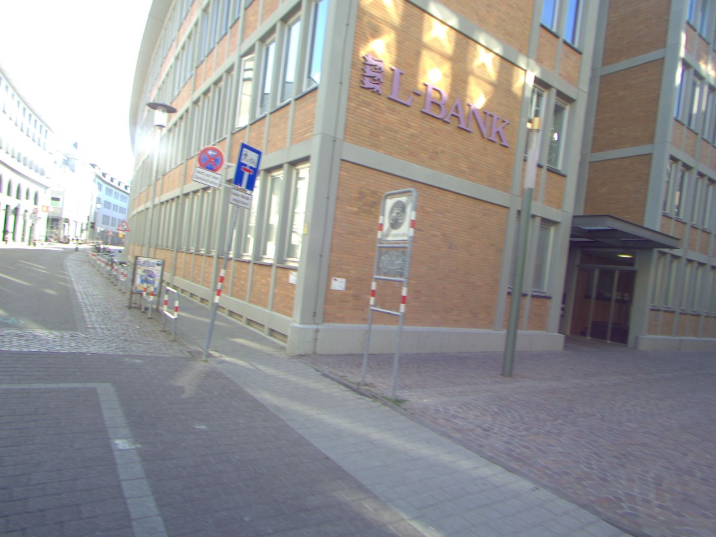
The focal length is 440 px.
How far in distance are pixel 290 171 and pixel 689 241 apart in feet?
51.5

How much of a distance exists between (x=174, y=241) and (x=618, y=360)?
51.0 ft

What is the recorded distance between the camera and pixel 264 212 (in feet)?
32.5

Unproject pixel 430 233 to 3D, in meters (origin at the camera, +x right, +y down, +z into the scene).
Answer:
(1.54, -0.71, 9.40)

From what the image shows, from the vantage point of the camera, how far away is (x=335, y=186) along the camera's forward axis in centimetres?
790

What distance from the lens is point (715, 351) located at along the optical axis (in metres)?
18.0

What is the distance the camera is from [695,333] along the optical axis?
17.7m

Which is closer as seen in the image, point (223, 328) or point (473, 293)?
point (223, 328)

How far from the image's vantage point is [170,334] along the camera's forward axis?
327 inches

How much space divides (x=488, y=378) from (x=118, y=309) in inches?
331

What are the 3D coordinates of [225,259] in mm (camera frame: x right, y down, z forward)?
(-3461, -214, 11540)

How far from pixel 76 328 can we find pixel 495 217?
350 inches

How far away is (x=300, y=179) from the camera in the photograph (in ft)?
28.2

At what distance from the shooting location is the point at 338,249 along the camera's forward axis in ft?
26.7

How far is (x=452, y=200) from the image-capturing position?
9.67 metres

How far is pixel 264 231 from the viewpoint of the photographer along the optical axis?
32.4 feet

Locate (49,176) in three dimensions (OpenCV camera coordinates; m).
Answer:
(-44.83, -12.80, 64.15)

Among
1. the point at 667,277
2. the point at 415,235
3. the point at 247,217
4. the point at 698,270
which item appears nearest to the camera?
the point at 415,235

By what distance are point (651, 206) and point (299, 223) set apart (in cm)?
1317

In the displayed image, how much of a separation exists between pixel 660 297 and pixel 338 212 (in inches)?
546

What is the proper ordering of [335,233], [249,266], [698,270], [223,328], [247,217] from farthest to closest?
[698,270] > [247,217] > [249,266] > [223,328] > [335,233]

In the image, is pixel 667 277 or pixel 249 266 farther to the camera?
pixel 667 277

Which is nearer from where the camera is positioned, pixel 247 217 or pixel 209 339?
pixel 209 339
